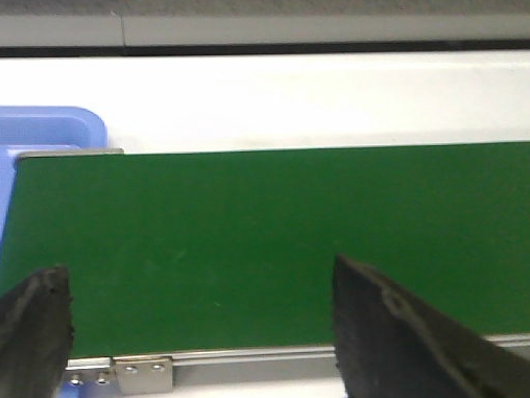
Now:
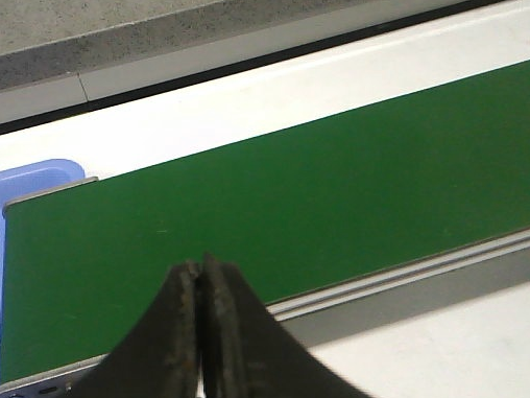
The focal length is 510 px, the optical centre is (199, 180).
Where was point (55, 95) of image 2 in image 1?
[91, 32]
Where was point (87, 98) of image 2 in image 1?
[124, 43]
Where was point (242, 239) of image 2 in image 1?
[267, 266]
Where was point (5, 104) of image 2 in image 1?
[36, 29]
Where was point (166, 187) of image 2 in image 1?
[196, 183]
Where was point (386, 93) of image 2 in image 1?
[441, 123]
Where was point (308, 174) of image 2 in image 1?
[350, 209]
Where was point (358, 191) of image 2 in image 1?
[399, 244]
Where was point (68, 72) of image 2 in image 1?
[112, 13]
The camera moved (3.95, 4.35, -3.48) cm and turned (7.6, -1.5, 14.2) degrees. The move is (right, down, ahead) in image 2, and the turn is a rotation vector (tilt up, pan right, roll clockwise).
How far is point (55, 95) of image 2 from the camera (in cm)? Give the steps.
Same point in image 1: (91, 32)
Lens distortion: small
Without the rotation = (91, 32) rotated by (-7.6, 1.5, -14.2) degrees = (84, 131)
Parallax in y = 131 − 95 = 36 px
Pixels from centre = 131 − 180 = -49 px
Depth = (focal length × move down − pixels from centre × move ahead) ÷ parallax = (510 × 4.35 − (-49) × (-3.48)) ÷ 36 = (2218.5 − 170.52) ÷ 36 = 2047.98 ÷ 36 = 56.9 cm
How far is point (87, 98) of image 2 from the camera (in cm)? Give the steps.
Same point in image 1: (124, 43)
Lens distortion: small
Without the rotation = (124, 43) rotated by (-7.6, 1.5, -14.2) degrees = (117, 133)
Parallax in y = 133 − 98 = 35 px
Pixels from centre = 133 − 180 = -47 px
Depth = (focal length × move down − pixels from centre × move ahead) ÷ parallax = (510 × 4.35 − (-47) × (-3.48)) ÷ 35 = (2218.5 − 163.56) ÷ 35 = 2054.94 ÷ 35 = 58.7 cm
